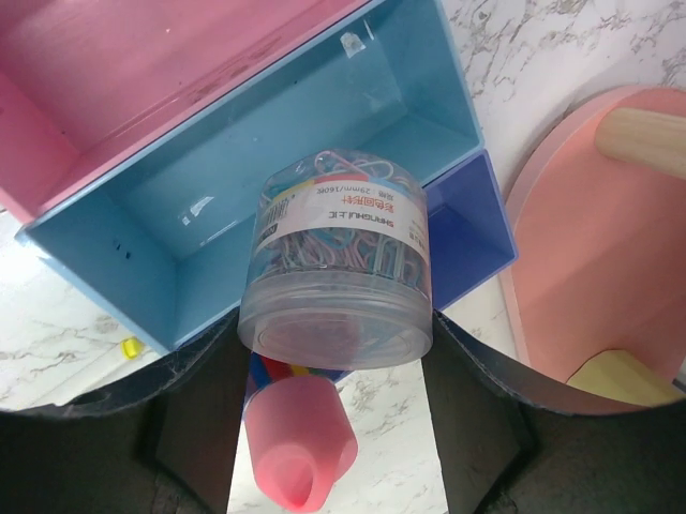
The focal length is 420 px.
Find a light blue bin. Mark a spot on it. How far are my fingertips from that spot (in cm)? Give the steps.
Where the fingertips would meet: pixel (335, 316), depth ≈ 14.9 cm
Light blue bin: pixel (153, 238), depth ≈ 22.4 cm
Forward = object depth - fingertip depth = 22.4 - 14.9 = 7.5 cm
Right of the fingertips ≈ -9.9 cm
Down from the fingertips ≈ -3.1 cm
Straight-line distance = sqrt(forward^2 + right^2 + down^2) = sqrt(7.5^2 + (-9.9)^2 + (-3.1)^2) = 12.8 cm
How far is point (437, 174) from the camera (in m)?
0.18
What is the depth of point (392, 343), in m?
0.12
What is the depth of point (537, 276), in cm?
30.2
